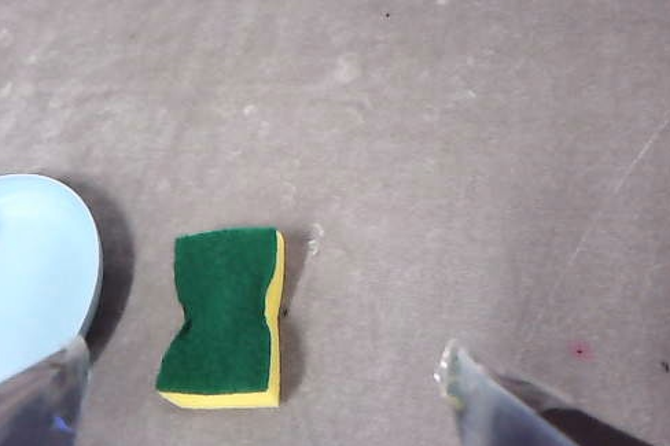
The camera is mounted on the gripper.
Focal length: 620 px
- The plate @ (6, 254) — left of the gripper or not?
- Yep
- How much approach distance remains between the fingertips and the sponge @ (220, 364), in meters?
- 0.17 meters
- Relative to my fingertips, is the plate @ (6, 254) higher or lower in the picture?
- Higher
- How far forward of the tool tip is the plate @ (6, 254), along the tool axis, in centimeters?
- 32 centimeters
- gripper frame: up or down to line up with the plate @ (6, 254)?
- Down
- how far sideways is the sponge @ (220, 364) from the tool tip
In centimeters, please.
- 3 centimeters left
